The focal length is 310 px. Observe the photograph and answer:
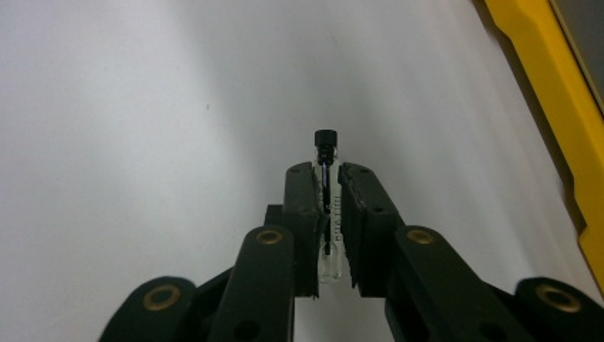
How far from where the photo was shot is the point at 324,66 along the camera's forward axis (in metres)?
0.148

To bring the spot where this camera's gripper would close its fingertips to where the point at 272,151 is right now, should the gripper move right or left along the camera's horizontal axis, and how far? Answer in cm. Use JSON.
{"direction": "left", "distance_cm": 2.2}

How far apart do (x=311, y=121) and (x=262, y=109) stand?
0.075 ft

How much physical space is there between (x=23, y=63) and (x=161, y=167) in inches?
2.80

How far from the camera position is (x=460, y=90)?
0.518ft

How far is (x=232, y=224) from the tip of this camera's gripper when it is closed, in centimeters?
4.7

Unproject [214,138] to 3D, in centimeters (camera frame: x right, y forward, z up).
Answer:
(-3.8, 13.7, 1.4)

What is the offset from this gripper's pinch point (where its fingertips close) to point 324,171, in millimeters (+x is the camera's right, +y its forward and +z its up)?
(-2, -24, 6)

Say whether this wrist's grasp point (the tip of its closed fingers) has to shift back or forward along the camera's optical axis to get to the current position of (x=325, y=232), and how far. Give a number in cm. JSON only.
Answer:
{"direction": "back", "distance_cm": 2.4}

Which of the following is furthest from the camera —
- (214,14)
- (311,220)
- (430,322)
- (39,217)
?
(214,14)

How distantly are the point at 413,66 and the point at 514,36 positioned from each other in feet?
0.165

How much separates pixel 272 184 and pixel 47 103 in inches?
3.92

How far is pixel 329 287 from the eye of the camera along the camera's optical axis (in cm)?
13.7

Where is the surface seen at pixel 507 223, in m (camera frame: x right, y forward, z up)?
(0.103, 0.154, -0.026)

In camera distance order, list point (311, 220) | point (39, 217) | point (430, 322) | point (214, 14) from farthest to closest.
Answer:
point (214, 14) > point (39, 217) > point (311, 220) > point (430, 322)

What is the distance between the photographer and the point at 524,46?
149 millimetres

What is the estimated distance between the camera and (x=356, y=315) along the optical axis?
13.7 cm

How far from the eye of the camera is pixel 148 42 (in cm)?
13.7

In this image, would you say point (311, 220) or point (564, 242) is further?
point (564, 242)

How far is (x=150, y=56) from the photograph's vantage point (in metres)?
0.136

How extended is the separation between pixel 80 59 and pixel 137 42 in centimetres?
2.4

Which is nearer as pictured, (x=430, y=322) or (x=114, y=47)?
(x=430, y=322)

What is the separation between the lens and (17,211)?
122 mm

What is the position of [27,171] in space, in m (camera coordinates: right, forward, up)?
(-0.110, 0.124, 0.000)

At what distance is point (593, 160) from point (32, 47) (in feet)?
0.825

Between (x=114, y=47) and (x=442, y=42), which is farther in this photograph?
(x=442, y=42)

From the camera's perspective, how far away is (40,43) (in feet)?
0.427
